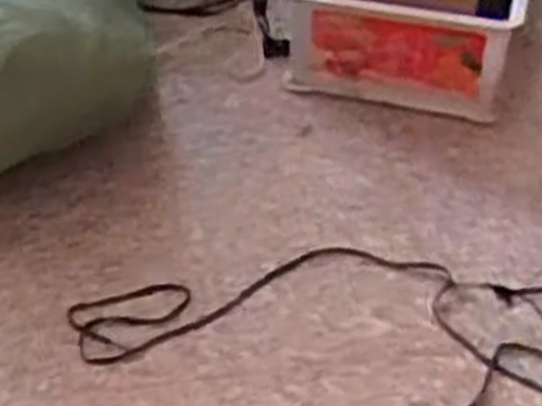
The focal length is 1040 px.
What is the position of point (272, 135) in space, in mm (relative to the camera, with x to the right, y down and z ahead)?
(2, -85, 1298)

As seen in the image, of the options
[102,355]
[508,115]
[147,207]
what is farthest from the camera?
[508,115]

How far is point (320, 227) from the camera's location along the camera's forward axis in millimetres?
1180

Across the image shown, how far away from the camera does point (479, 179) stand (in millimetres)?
1276

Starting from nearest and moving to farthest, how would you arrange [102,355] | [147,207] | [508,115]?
[102,355], [147,207], [508,115]

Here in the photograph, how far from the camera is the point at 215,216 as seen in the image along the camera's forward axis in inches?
47.11

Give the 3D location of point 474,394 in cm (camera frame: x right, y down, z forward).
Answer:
(19.6, 18.5, 102.9)

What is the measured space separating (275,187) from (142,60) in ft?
0.71

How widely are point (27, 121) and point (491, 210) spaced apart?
21.41 inches

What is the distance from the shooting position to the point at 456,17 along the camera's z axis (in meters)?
1.24

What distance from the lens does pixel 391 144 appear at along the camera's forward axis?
130.4cm

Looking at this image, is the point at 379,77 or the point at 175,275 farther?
the point at 379,77

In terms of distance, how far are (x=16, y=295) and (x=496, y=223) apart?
54.9cm

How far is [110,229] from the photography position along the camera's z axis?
46.34 inches

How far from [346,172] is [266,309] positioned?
230 mm

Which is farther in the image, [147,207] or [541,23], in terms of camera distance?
[541,23]

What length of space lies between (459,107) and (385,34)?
156mm

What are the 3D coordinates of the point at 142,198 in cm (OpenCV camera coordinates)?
(-15.1, -0.5, 121.2)

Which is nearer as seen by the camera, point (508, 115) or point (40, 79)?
point (40, 79)

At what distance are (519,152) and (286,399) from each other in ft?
1.62

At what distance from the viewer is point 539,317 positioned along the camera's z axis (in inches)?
43.44

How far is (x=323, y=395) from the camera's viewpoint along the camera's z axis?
1.03 m

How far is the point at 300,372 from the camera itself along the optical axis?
3.433 ft
